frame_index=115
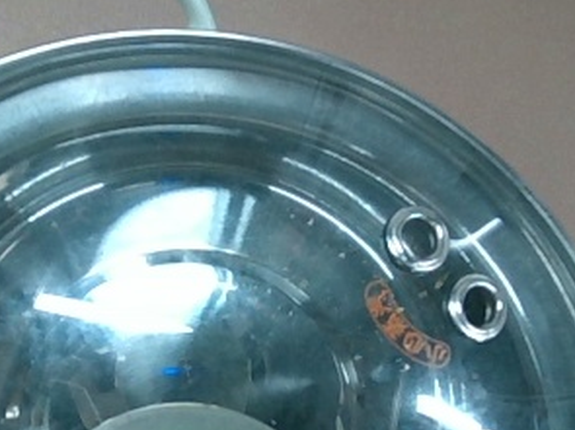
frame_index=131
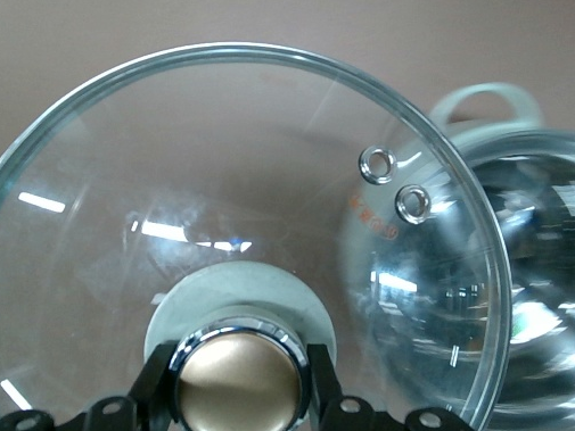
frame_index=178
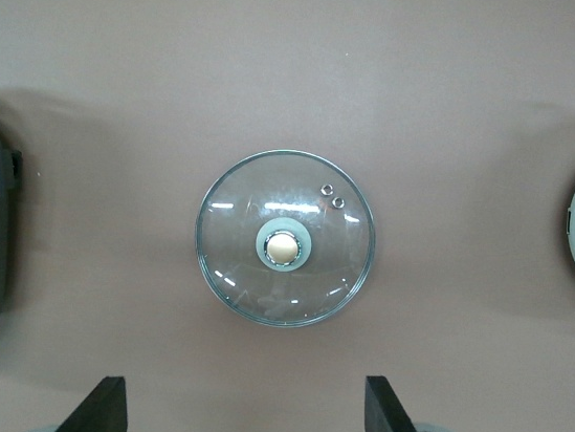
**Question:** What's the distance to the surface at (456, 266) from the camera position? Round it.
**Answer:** 22 inches

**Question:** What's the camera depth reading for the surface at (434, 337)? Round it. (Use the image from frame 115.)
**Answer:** 8 inches

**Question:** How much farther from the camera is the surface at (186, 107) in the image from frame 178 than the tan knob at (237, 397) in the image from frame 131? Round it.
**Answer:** 15 inches

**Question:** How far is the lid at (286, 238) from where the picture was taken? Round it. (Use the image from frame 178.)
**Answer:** 21 inches

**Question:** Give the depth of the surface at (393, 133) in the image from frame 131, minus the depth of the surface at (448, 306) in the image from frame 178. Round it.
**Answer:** -15 inches

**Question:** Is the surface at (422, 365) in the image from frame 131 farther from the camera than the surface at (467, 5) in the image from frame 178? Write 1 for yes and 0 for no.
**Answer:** 0

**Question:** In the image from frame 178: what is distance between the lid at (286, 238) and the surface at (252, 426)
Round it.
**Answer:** 12 inches

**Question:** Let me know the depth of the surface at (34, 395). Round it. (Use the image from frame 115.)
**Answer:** 7 inches

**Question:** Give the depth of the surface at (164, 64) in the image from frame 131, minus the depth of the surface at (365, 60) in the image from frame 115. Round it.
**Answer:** -7 inches

